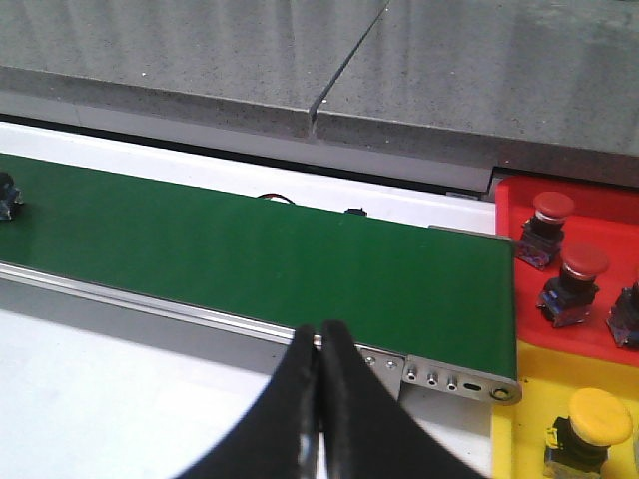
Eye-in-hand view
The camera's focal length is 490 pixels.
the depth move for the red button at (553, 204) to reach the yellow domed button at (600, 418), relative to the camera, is closer
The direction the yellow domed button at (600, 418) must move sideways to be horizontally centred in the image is left.
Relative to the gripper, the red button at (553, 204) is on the right.
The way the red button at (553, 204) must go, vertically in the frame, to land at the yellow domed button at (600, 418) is down.
